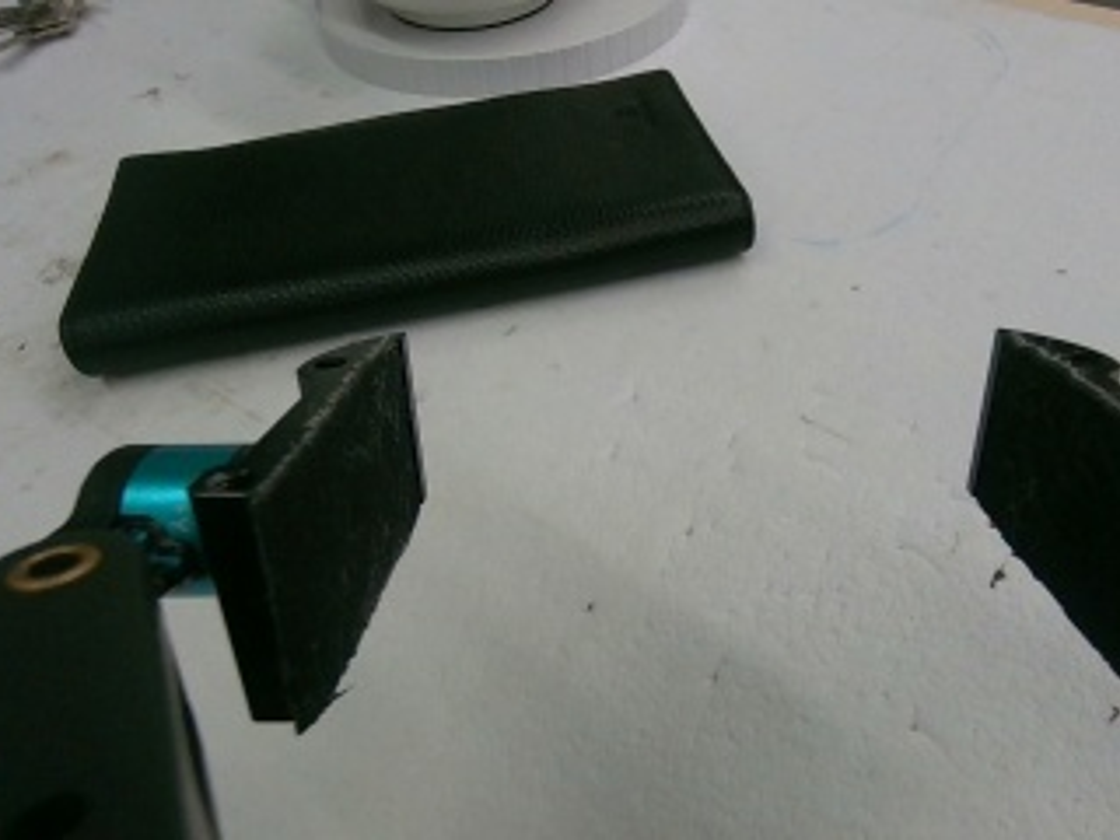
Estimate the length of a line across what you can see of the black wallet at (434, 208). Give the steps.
True span: about 18.1 cm
Opposite edges: (78, 273), (718, 157)
Apparent span = sqrt((718 - 78)^2 + (273 - 157)^2) = 650 px
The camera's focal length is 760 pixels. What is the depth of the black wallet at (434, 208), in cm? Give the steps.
Depth = focal length * true span / apparent span = 760 * 18.1 / 650 = 21.2 cm
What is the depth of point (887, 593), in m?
0.155
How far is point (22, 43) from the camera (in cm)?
34.9
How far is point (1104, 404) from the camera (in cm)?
8.4
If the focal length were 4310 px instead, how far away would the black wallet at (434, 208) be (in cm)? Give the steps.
Depth = focal length * true span / apparent span = 4310 * 18.1 / 650 = 120.0 cm
